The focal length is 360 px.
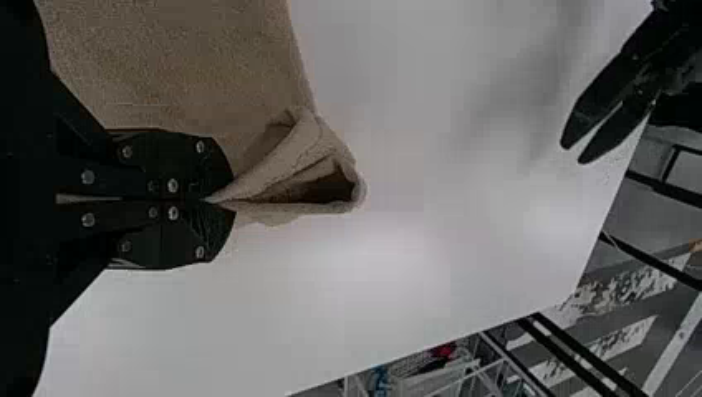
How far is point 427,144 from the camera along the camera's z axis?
0.40 metres

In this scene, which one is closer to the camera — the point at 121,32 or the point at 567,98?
the point at 121,32

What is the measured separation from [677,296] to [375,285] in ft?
14.81

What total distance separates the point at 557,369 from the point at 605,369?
155.7 cm

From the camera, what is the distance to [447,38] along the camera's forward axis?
36.0cm

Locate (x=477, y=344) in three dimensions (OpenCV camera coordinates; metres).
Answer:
(0.734, 0.897, 2.167)

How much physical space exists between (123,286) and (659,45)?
1.710 feet

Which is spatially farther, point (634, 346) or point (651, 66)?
point (634, 346)

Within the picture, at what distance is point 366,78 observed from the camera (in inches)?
13.37

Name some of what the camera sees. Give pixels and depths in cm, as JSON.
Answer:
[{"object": "towel", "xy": [181, 66], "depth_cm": 26.9}]

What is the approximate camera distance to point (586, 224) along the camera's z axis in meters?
0.63

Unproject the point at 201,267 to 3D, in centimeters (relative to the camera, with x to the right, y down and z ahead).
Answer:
(-14.9, 6.7, 34.3)

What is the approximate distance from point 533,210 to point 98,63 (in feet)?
1.79

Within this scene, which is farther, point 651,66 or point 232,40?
point 651,66

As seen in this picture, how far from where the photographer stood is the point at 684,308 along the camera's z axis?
3788 millimetres

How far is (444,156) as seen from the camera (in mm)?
420

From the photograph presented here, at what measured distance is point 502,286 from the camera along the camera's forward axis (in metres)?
0.59

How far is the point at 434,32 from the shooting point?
0.35m
